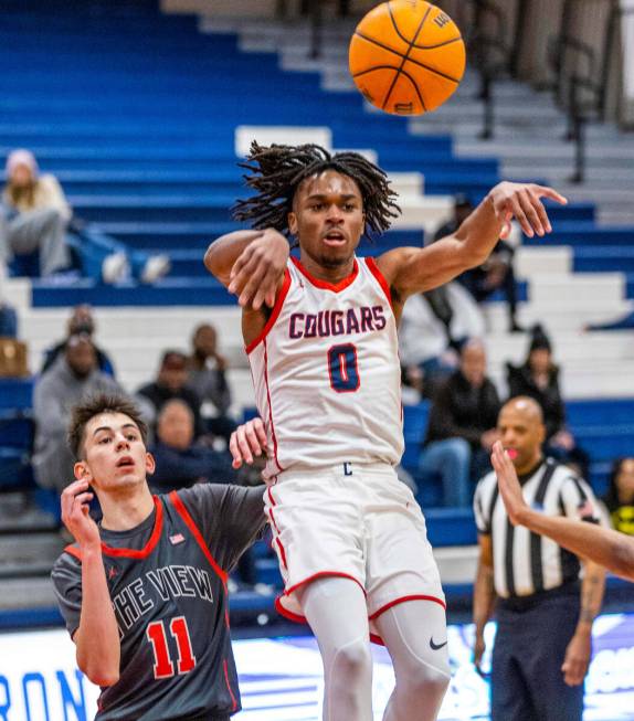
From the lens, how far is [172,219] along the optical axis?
73.0 ft

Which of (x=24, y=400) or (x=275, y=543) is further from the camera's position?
(x=24, y=400)

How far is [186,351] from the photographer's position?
725 inches

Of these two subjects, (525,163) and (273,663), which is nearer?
(273,663)

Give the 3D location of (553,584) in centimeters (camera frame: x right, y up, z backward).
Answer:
(108, -102, -1092)

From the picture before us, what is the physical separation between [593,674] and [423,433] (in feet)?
17.9

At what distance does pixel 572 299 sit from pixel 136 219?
4.14 m

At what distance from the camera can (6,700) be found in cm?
1050

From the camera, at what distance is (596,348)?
21.4 metres

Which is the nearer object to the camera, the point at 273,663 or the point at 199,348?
the point at 273,663

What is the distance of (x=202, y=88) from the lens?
2694 centimetres

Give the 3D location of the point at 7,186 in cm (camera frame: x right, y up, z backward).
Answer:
(-245, 138, -1896)

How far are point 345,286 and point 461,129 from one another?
1966 cm

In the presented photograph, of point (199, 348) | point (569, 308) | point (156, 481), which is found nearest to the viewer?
point (156, 481)

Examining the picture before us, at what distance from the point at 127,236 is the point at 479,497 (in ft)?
33.0

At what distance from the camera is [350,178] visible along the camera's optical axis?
7.80 metres

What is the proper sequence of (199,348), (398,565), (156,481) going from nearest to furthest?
(398,565) < (156,481) < (199,348)

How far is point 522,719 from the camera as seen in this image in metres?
10.9

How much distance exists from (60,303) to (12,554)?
4.28 metres

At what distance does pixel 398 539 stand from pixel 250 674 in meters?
3.90

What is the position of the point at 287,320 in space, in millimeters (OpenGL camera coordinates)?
(-93, 126, -7614)

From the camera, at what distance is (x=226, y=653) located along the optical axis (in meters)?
7.78

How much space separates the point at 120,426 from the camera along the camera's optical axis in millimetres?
7894
